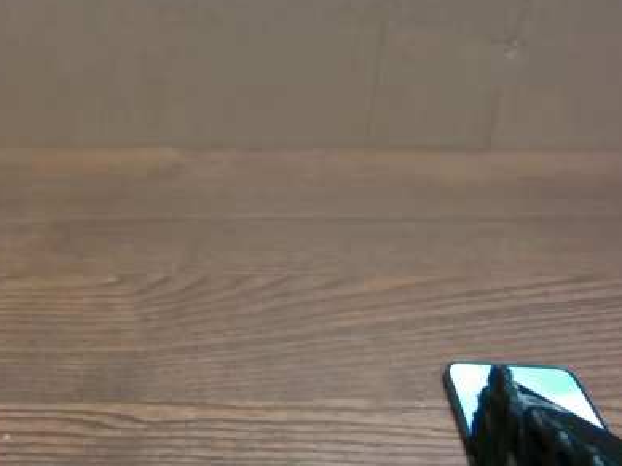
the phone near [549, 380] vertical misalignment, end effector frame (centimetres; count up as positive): -14.4
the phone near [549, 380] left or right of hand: right
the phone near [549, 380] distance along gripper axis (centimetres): 15.9
